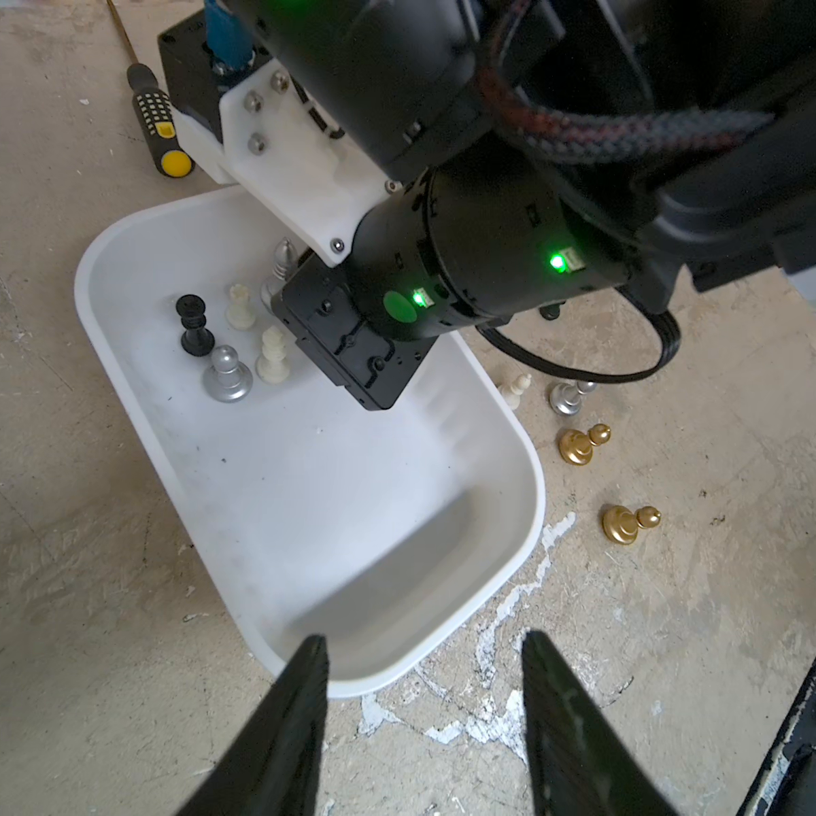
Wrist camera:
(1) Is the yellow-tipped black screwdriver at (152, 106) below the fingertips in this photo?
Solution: No.
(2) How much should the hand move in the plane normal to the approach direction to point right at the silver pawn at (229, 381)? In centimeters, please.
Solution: Move the gripper 11.8 cm left and 2.3 cm down.
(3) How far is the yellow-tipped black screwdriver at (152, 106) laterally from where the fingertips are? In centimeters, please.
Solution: That's 18.9 cm left.
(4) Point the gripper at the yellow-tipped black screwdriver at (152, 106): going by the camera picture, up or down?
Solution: Needs to go up.
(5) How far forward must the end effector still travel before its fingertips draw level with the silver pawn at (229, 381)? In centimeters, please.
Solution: About 18.2 cm.
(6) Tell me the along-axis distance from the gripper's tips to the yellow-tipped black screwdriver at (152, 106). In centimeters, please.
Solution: Roughly 30.0 cm ahead of the tips.
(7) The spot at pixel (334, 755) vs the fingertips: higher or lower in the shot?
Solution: The spot at pixel (334, 755) is lower in the shot.
